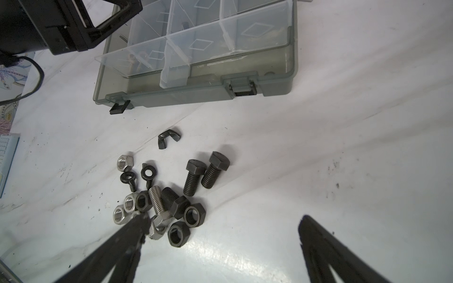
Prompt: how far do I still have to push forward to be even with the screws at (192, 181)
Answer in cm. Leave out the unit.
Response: 8.9

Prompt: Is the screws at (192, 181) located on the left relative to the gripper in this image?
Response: Yes

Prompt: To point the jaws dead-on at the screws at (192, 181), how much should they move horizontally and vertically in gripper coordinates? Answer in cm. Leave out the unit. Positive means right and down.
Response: -3.3, 4.9

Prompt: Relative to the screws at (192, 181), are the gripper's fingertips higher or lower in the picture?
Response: Lower

